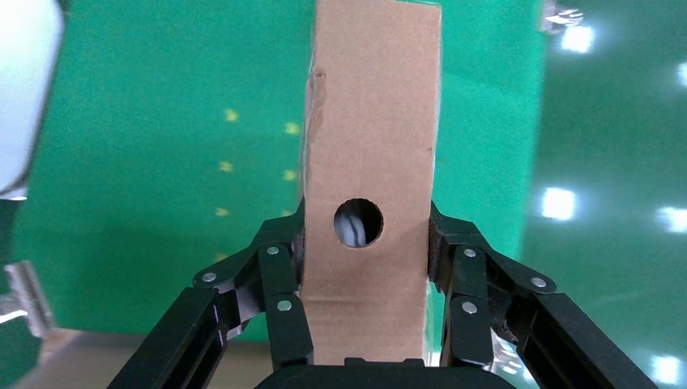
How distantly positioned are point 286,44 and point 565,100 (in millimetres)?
383

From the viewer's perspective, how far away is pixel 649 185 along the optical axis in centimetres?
50.8

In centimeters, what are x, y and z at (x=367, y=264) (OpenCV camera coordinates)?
(0.8, 2.5, 13.5)

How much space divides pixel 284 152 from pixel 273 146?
0.015 m

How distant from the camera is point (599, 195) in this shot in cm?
49.2

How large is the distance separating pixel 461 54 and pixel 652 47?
30.8 centimetres

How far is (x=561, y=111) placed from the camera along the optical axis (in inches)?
19.06

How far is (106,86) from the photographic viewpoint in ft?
1.250

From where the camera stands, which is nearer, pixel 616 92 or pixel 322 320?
pixel 322 320

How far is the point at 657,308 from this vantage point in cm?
50.6

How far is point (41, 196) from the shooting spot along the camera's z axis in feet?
1.207

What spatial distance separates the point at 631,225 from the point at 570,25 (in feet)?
0.973

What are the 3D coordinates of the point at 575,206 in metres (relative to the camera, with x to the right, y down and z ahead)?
(0.317, 0.011, 0.485)

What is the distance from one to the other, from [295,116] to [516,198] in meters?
0.304

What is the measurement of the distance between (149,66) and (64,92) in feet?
0.297

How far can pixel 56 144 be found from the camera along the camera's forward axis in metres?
0.371

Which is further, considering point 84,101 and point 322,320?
point 84,101

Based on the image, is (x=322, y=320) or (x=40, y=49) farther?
(x=40, y=49)

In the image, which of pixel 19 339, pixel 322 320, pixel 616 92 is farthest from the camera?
pixel 616 92

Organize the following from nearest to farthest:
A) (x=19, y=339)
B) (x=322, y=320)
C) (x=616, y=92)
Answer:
(x=322, y=320), (x=19, y=339), (x=616, y=92)

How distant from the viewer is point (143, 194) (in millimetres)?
387

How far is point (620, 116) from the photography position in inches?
19.75

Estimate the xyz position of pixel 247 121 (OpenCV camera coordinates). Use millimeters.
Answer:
(-113, -88, 406)
